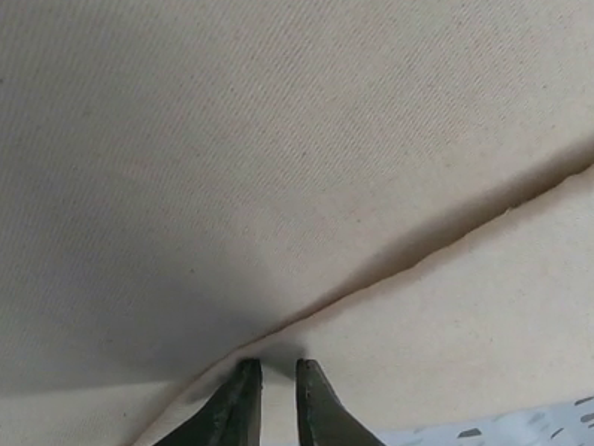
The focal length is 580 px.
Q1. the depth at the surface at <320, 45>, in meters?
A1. Somewhere near 0.090 m.

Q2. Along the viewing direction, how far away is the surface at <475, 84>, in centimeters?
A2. It's about 10.7 cm away.

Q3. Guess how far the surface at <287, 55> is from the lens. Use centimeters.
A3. About 9.0 cm.

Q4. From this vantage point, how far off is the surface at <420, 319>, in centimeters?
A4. Looks like 15.1 cm.

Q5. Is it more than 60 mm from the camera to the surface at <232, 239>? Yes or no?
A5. yes

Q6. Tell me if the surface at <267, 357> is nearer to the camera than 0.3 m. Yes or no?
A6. yes

